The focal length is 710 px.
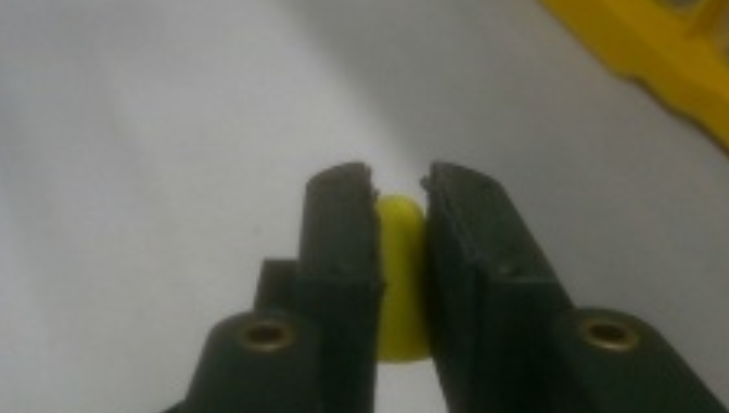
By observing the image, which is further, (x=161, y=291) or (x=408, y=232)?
(x=161, y=291)

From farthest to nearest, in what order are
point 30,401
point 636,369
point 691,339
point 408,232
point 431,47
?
1. point 431,47
2. point 691,339
3. point 30,401
4. point 408,232
5. point 636,369

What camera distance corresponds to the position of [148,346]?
0.193 m

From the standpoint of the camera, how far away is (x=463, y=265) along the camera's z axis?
0.259 feet

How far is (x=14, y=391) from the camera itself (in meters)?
0.184

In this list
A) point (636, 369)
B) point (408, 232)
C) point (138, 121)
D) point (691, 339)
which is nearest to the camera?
point (636, 369)

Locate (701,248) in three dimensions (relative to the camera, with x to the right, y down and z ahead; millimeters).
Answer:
(103, 13, 221)

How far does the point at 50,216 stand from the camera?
0.691 ft

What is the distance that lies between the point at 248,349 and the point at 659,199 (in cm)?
19.4

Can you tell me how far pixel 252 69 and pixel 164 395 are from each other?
0.115 metres

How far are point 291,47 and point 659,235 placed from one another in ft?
0.453

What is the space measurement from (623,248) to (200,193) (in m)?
0.131

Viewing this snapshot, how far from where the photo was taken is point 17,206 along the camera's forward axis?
21.2 cm

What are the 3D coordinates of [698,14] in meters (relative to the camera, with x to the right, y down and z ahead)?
(0.105, -0.061, 0.224)

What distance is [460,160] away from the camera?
23.2 cm

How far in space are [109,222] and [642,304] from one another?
16.0cm

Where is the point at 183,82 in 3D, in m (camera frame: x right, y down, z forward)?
(-0.063, -0.043, 0.240)

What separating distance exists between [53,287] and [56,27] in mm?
104

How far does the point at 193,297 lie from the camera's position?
0.201m

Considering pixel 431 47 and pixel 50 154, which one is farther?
pixel 431 47

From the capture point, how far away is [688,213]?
8.97 inches

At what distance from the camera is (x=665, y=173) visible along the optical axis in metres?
0.235

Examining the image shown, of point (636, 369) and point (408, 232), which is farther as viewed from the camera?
point (408, 232)
